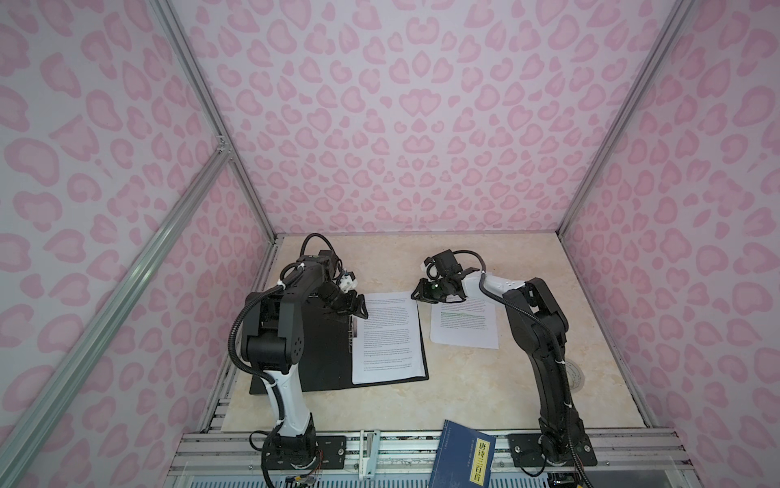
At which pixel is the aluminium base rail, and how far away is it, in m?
(639, 458), 0.743 m
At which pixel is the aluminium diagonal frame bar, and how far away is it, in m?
(92, 338), 0.519 m
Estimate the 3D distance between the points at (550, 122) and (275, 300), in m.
0.93
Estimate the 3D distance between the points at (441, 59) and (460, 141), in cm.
24.3
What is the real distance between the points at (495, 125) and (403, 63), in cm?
32.8
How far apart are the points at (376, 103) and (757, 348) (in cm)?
104.0
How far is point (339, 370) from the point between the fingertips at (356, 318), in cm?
15.5
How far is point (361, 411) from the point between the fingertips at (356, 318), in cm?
25.8
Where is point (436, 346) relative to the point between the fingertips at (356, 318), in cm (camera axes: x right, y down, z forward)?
24.6, 8.7, 0.2
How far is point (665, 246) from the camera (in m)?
0.81
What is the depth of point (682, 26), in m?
0.72
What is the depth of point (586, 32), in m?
0.76
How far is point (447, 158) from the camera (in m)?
1.02
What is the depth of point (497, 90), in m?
0.87
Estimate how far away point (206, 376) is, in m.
0.87
